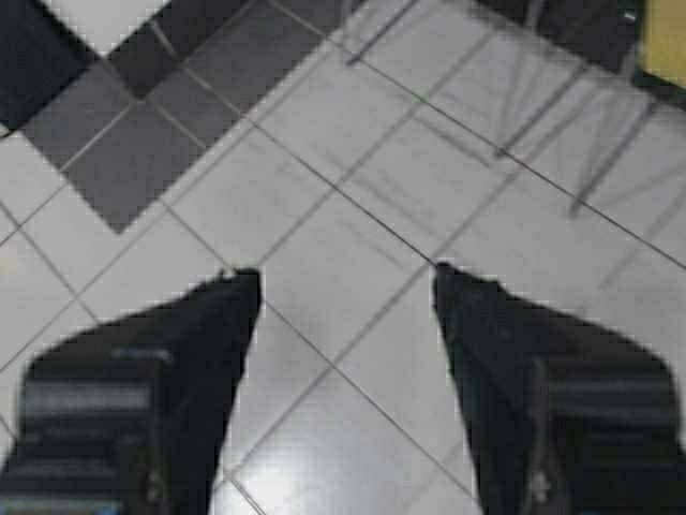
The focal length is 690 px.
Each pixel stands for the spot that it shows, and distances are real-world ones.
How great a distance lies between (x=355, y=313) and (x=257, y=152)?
461 millimetres

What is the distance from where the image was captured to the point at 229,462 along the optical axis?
1298 mm

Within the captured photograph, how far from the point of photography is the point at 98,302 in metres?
1.505

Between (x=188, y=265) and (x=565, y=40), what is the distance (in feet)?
3.154

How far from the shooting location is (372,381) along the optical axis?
1.298 metres

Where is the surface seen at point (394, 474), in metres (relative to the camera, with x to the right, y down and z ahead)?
(0.043, 0.417, 1.219)

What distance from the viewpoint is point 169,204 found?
1.568 m

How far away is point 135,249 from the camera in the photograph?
1.536 meters

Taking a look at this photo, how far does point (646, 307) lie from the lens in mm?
1242

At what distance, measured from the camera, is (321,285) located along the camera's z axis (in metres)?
1.401

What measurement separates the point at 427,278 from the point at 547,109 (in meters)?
0.446

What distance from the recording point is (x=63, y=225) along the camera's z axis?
1.614 metres

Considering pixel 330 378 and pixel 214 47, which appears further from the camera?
pixel 214 47

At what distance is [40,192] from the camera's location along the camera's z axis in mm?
1667

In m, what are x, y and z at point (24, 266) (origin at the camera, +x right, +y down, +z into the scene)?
(-0.802, 0.062, 1.591)

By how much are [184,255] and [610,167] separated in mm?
906

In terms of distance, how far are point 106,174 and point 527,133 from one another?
98.2 centimetres

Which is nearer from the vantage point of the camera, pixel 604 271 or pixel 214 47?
pixel 604 271

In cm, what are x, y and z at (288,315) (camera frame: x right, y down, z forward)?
(-16.5, 15.3, 139.0)

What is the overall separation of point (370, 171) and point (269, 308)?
36.2 cm
